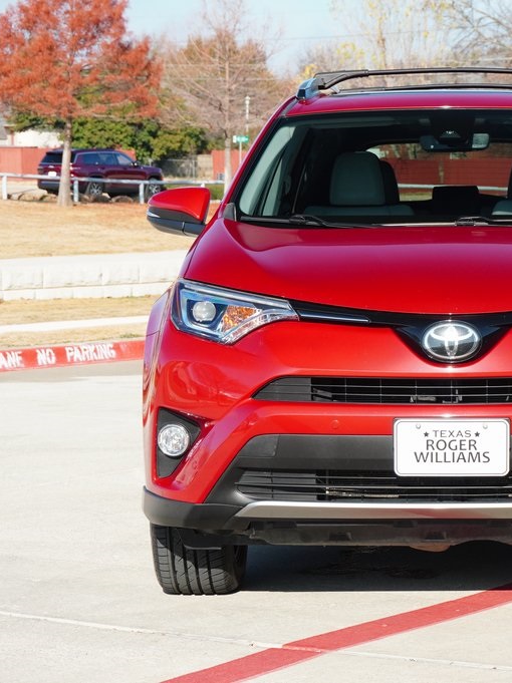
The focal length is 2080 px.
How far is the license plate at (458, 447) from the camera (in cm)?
549.0
